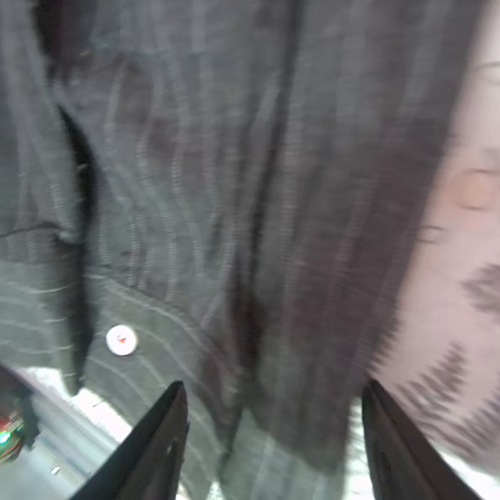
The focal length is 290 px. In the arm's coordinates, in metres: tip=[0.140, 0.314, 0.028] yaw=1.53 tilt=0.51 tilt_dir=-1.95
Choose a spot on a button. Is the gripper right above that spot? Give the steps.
Button: at (121, 339)
Going straight down, the gripper lands at: (272, 399)
Gap right in the picture ≈ -0.060 m
Gap up in the picture ≈ 0.007 m
Picture right, in the arm's axes = (cos(yaw), sin(yaw)) = (cos(1.53), sin(1.53)) = (0.041, 0.999)
Picture up, in the arm's axes = (-sin(yaw), cos(yaw)) = (-0.999, 0.041)
Move = gap right * picture right + gap up * picture up = -0.060 * (0.041, 0.999) + 0.007 * (-0.999, 0.041) = (-0.009, -0.060) m
Goal = tip + move = (0.140, 0.314) + (-0.009, -0.060) = (0.131, 0.254) m
Distance to move = sqrt((-0.009)^2 + (-0.060)^2) = 0.061 m
Lined up (within 0.02 m)? 0.061 >= 0.02, so no
